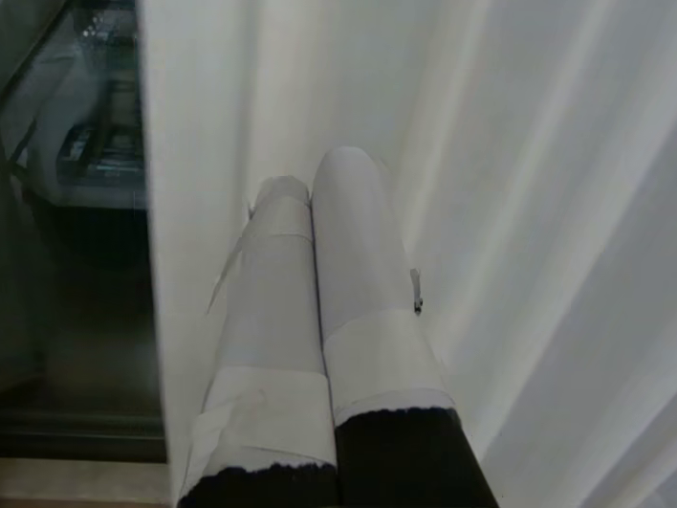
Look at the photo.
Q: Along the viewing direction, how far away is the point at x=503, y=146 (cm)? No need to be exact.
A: 60cm
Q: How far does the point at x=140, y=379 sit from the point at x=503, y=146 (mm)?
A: 756mm
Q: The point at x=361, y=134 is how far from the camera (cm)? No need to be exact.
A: 56cm
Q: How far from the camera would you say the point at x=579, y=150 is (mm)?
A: 608mm
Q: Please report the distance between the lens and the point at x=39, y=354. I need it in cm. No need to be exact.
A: 101cm
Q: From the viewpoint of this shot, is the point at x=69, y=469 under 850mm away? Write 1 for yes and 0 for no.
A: 0
